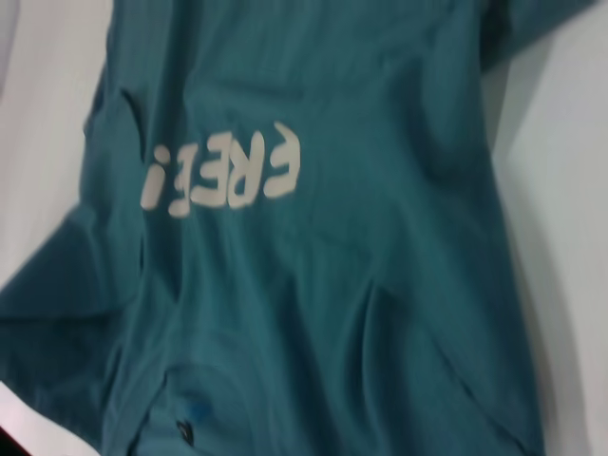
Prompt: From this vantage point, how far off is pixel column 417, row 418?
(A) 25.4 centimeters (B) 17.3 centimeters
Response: (A)

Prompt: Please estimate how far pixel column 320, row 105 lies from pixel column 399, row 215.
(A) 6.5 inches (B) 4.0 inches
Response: (B)

